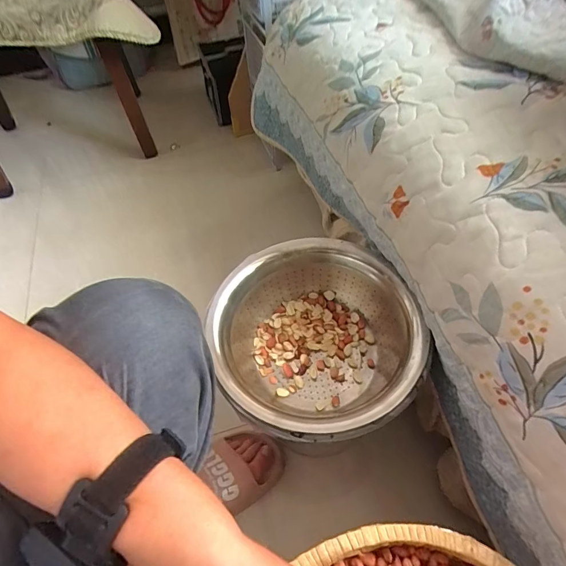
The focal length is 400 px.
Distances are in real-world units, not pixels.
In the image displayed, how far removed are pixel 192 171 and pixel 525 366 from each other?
1.047m

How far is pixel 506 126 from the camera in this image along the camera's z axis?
38.9cm

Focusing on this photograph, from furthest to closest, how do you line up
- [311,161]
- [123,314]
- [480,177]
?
[311,161], [480,177], [123,314]

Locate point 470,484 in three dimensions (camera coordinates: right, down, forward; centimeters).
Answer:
(20.6, 22.2, 43.6)

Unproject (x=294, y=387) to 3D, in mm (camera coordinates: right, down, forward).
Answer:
(15, 138, 522)

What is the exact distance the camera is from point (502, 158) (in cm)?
37.1

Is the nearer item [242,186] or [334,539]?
[334,539]

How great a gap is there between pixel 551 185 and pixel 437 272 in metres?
0.119

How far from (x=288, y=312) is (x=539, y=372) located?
1.096 feet

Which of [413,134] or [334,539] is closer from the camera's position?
[334,539]

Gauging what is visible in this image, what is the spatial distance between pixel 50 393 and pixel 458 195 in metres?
0.367

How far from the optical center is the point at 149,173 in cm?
119.4

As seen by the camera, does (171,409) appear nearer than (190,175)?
Yes

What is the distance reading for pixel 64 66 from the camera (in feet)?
4.350

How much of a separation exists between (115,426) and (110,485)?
0.032m

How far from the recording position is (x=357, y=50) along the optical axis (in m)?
0.537

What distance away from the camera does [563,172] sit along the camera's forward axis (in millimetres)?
345

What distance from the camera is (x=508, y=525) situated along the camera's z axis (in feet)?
1.227

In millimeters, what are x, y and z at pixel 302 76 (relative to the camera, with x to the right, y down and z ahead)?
(31, -319, 612)

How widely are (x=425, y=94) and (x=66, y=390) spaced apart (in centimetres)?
45.9

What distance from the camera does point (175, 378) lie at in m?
0.324

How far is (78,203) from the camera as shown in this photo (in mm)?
1154

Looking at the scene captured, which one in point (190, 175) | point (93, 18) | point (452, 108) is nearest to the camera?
point (452, 108)
